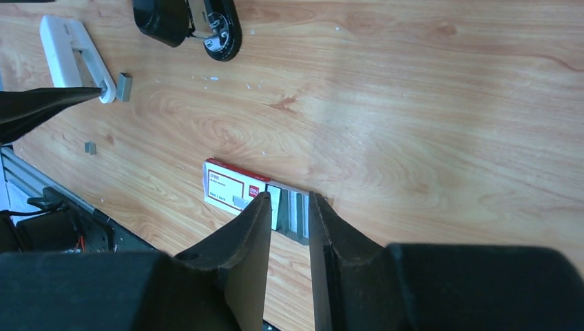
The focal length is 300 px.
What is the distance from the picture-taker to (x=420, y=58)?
0.546 feet

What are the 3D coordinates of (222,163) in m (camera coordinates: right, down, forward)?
(-0.059, 0.000, 0.262)

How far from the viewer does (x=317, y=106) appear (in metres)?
0.206

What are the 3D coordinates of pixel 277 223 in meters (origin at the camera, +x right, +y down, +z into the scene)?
(-0.009, 0.047, 0.234)

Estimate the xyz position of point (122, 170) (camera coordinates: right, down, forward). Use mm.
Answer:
(-205, 8, 363)

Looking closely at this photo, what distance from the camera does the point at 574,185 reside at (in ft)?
0.466

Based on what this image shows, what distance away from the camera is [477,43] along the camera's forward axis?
0.151m

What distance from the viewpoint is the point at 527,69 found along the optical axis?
14.3cm

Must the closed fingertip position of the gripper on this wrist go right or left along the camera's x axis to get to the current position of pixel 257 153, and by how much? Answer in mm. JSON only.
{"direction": "left", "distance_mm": 20}

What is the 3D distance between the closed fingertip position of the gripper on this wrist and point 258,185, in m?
0.088

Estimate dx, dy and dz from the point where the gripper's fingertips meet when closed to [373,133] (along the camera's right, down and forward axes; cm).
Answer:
(6.0, -3.7, 4.0)

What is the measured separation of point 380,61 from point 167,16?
133 millimetres

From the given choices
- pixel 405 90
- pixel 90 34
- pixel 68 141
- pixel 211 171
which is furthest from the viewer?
pixel 68 141

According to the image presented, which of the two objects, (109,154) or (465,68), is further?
(109,154)

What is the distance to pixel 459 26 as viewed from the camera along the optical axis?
0.505 ft

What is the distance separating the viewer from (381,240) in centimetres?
20.1

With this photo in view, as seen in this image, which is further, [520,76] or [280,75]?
[280,75]

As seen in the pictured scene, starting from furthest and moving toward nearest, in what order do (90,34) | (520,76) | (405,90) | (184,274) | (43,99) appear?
(90,34) → (43,99) → (405,90) → (520,76) → (184,274)

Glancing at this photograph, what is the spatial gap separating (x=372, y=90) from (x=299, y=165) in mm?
75

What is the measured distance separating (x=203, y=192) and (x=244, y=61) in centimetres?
13.2

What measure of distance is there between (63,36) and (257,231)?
0.356 meters

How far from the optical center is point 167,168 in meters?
0.314

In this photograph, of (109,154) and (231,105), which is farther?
(109,154)

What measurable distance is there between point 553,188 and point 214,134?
0.236 meters

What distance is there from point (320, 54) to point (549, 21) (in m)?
0.117

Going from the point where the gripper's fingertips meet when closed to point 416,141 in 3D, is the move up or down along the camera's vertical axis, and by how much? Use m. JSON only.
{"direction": "up", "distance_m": 0.031}

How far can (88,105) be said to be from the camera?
0.376 metres
